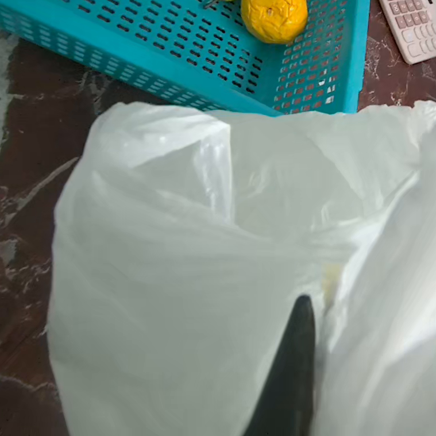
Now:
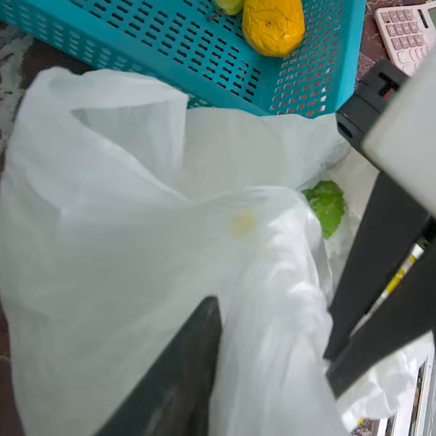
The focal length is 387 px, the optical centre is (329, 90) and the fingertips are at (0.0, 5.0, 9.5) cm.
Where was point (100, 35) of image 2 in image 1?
[92, 39]
